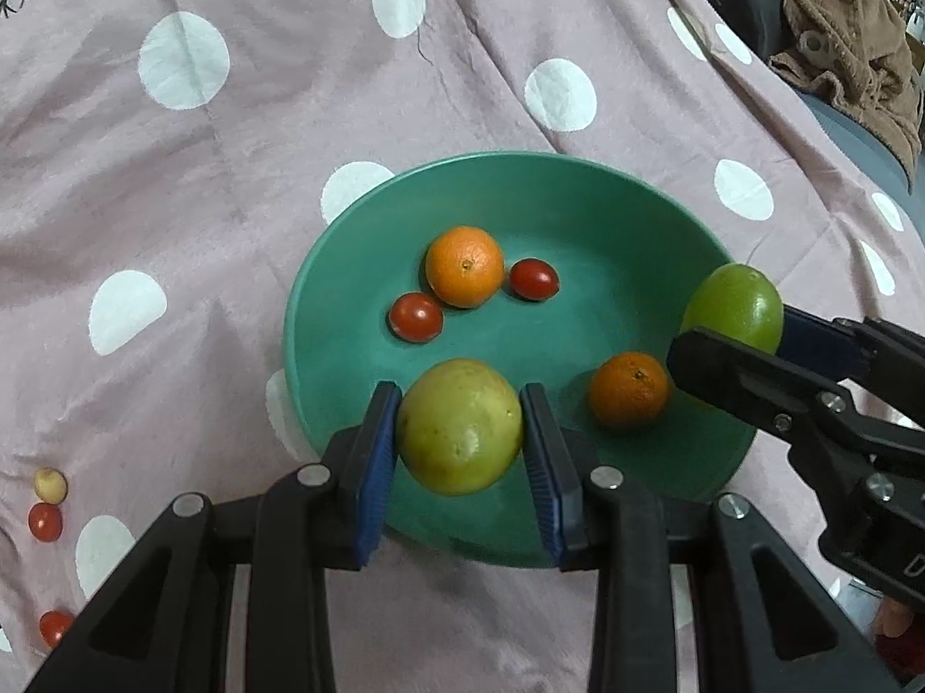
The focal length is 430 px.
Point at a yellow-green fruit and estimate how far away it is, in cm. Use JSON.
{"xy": [459, 425], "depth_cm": 9.6}
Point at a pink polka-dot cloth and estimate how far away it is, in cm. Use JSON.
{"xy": [255, 147], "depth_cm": 28.5}
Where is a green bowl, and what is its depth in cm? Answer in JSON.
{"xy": [339, 279], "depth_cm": 20.3}
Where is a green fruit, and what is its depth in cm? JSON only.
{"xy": [736, 307], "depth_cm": 10.5}
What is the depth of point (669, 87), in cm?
34.5
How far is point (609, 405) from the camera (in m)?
0.193
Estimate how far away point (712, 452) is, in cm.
13.7
